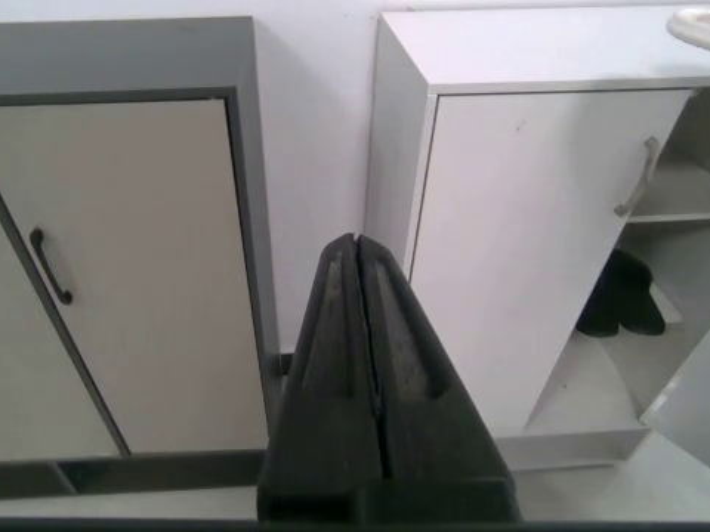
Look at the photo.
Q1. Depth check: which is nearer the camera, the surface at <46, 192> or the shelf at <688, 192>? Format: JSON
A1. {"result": "surface at <46, 192>"}

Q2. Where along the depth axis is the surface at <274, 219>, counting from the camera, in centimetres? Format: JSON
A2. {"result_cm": 90.1}

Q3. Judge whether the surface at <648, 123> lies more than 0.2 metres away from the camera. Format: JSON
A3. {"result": true}

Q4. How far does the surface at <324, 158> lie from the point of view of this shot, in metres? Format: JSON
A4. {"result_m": 0.837}

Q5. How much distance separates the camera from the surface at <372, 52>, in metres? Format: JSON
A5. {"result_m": 0.736}

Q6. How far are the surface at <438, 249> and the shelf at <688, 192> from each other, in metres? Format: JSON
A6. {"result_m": 0.430}

